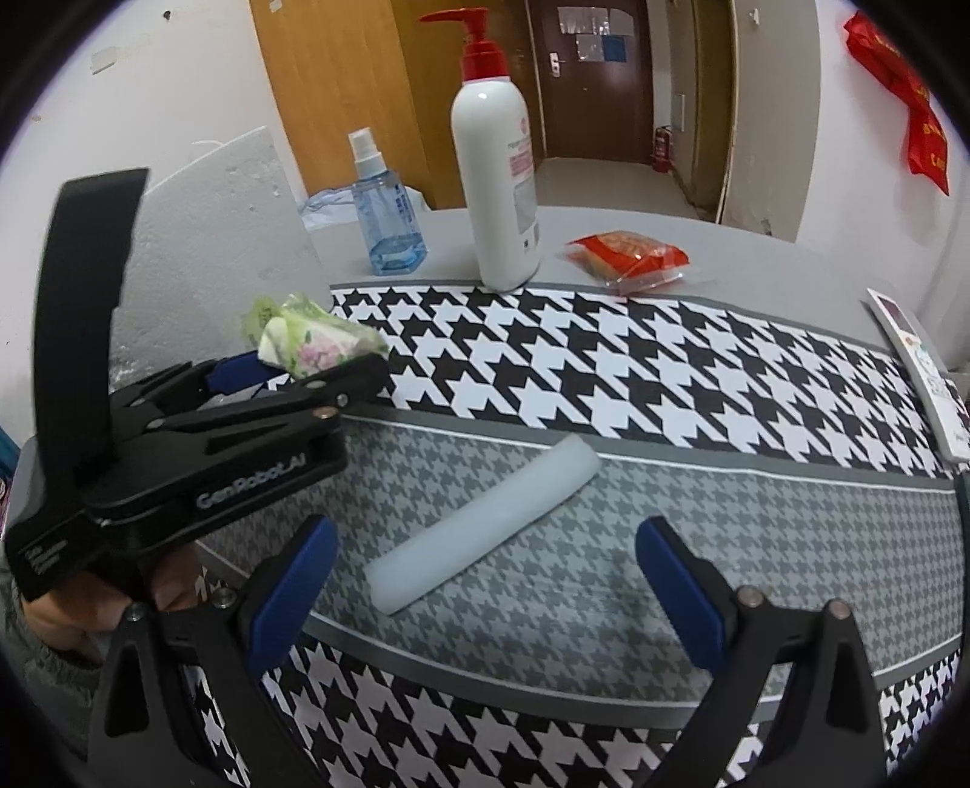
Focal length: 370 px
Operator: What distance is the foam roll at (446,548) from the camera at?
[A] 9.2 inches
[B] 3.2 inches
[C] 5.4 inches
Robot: [C]
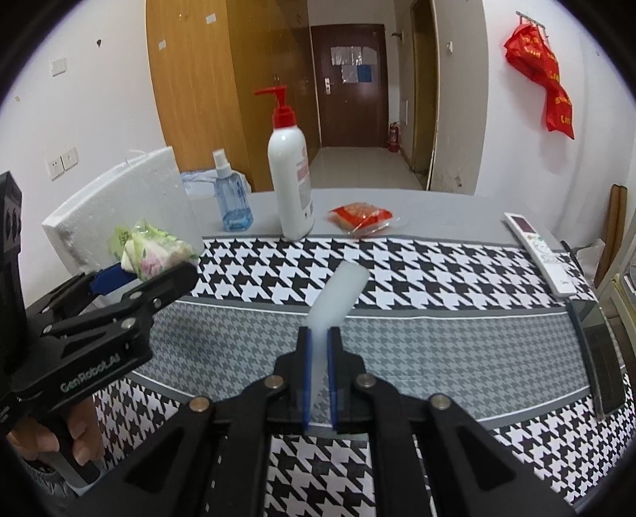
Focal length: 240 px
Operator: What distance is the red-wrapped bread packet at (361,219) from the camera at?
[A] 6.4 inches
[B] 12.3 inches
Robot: [B]
